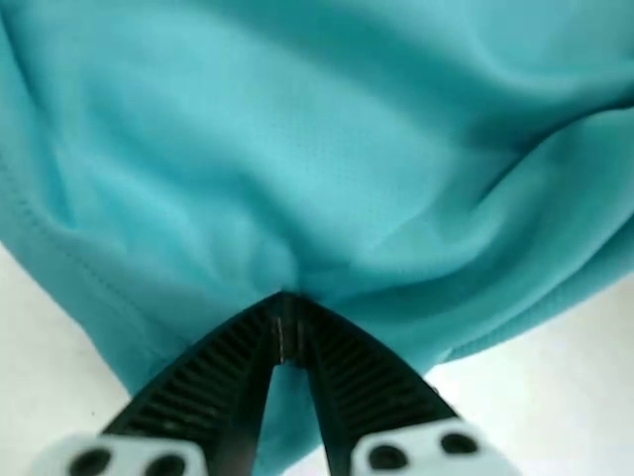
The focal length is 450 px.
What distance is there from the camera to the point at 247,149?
107 millimetres

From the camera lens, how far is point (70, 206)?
0.110 metres

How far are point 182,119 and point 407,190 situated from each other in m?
0.058

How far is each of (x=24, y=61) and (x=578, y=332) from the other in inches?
6.00

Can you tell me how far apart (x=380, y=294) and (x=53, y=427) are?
0.108 m

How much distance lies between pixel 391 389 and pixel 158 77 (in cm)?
8.5

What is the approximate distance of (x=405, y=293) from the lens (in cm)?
11.9

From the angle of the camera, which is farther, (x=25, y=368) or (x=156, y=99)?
(x=25, y=368)

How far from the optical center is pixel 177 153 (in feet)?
0.355

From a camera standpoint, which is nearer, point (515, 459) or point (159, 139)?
point (159, 139)

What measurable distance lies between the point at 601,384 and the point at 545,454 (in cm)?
2.8

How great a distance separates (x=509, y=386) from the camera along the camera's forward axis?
0.125 m

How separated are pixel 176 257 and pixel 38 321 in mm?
46

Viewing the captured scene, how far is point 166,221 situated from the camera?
0.112m

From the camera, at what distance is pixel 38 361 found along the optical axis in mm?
129

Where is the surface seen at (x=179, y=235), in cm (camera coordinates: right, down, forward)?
(-3.4, 0.0, 11.3)

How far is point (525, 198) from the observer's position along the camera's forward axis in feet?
0.381

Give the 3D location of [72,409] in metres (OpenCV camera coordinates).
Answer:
(-0.073, 0.051, 0.134)

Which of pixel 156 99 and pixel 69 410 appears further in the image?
pixel 69 410

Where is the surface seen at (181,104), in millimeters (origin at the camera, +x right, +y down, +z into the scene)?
(-31, -31, 104)

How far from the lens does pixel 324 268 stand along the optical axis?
11.8 centimetres
